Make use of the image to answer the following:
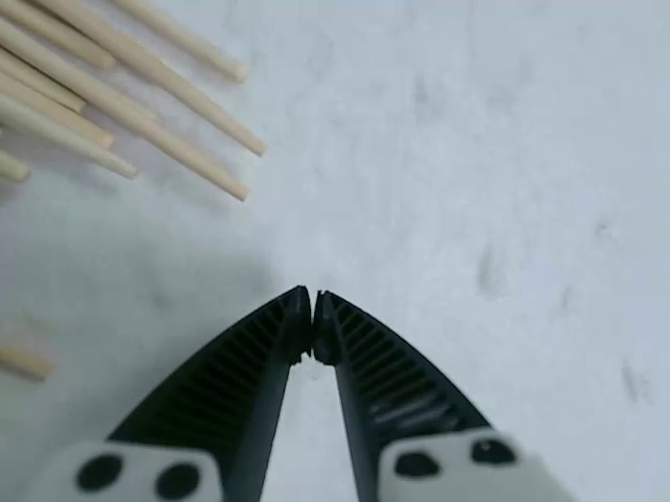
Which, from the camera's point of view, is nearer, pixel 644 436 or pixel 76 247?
pixel 76 247

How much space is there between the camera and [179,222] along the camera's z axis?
0.144 meters

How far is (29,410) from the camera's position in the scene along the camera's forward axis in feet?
0.418

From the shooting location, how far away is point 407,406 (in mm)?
91

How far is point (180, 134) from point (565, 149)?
0.490 feet

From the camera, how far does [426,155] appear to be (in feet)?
0.574

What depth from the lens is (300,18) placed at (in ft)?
0.528

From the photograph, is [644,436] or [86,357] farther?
[644,436]

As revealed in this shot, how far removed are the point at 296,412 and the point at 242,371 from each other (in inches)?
2.35

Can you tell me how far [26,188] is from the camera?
0.132 metres

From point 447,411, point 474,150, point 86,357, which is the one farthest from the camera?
point 474,150

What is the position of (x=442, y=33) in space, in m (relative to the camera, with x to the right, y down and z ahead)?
(0.036, -0.082, 0.178)

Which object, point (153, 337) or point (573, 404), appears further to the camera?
point (573, 404)

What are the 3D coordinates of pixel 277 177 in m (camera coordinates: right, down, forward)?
(-0.022, -0.024, 0.156)

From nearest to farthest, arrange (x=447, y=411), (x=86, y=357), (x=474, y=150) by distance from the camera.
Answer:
(x=447, y=411)
(x=86, y=357)
(x=474, y=150)

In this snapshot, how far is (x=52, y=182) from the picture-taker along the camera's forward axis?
0.134 metres

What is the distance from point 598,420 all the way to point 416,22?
0.576 feet

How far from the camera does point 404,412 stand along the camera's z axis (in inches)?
3.53

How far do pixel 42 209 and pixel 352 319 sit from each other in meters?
0.092

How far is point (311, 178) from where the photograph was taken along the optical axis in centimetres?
15.9

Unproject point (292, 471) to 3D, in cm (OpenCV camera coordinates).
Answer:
(-1.7, 7.2, 15.4)

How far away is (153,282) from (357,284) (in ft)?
0.213
